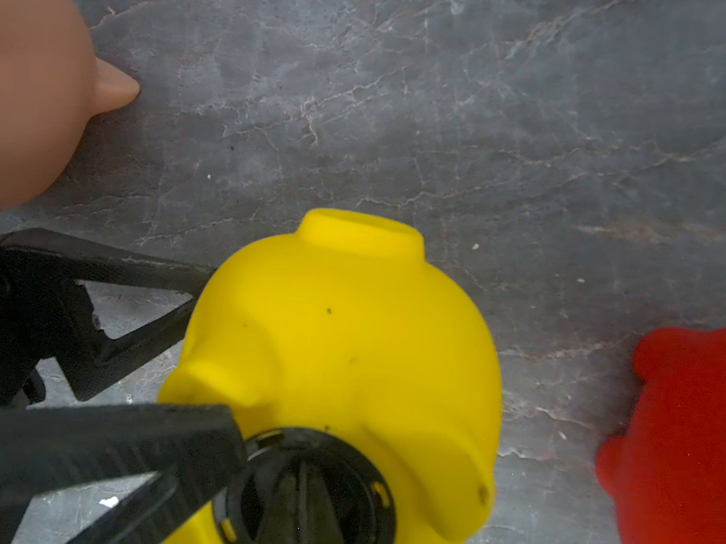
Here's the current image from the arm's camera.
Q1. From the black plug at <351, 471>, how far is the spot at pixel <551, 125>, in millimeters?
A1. 170 millimeters

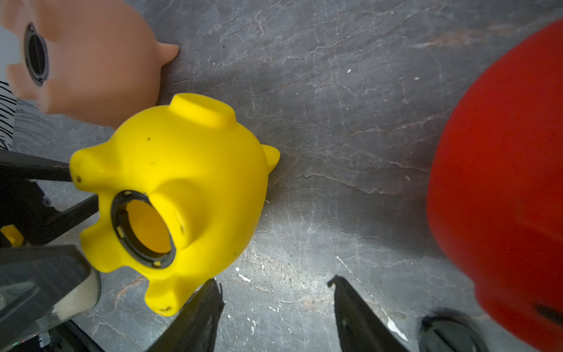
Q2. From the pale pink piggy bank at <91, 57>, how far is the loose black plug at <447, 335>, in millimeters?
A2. 316 millimeters

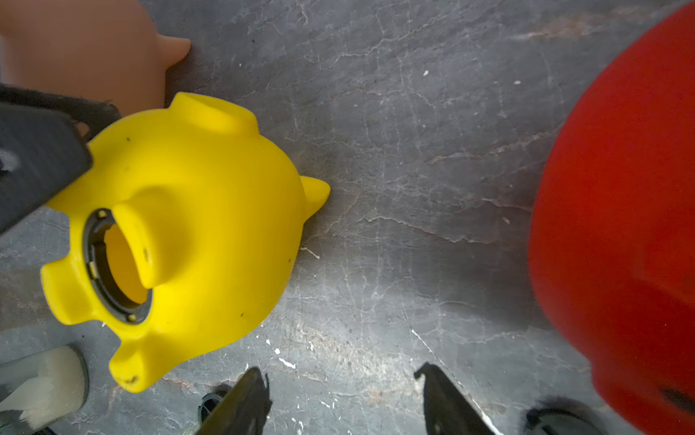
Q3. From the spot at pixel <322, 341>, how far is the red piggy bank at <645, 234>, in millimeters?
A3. 160 millimeters

